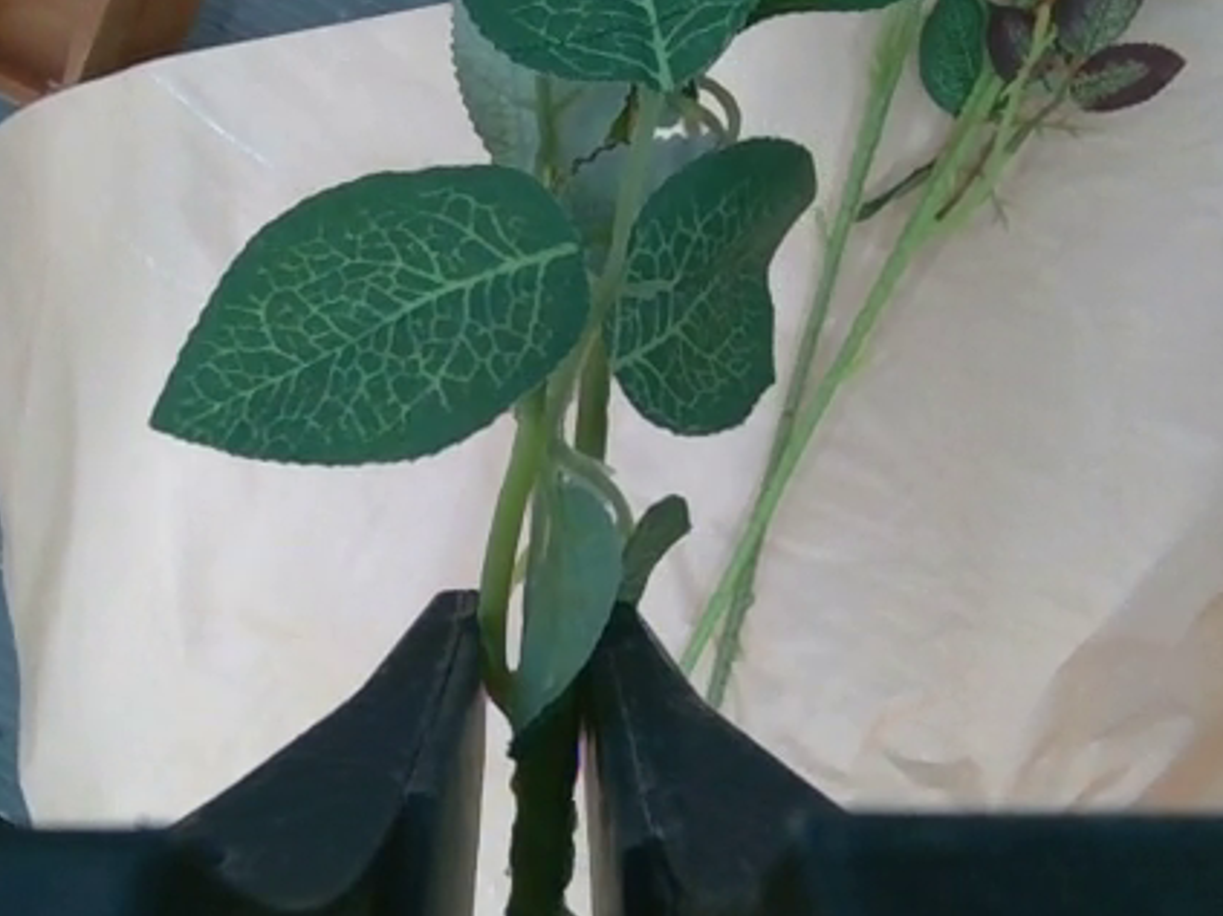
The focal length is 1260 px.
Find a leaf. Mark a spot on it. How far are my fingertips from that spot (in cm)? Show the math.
Where the fingertips would meet: pixel (529, 622), depth ~ 14.9 cm
Leaf: pixel (394, 310), depth ~ 11.8 cm
Forward = object depth - fingertip depth = 11.8 - 14.9 = -3.1 cm
Right of the fingertips ~ -1.2 cm
Down from the fingertips ~ -3.3 cm
Distance = sqrt(forward**2 + right**2 + down**2) = sqrt((-3.1)**2 + (-1.2)**2 + (-3.3)**2) = 4.7 cm
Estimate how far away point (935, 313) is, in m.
0.390
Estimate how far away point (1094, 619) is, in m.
0.381
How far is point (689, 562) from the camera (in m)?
0.414
